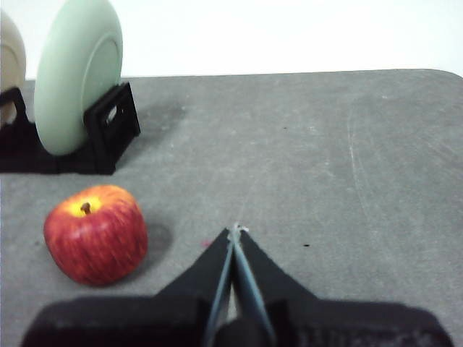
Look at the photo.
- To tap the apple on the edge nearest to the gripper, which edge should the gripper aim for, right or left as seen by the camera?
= right
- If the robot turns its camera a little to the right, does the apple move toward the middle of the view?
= no
